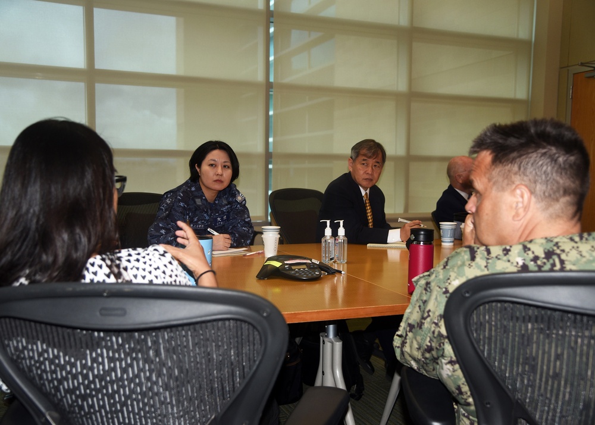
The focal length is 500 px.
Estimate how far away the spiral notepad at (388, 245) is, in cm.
294.5
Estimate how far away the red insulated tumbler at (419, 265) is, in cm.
167.0
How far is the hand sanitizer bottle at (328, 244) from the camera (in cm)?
235.2
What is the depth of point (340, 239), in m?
2.33
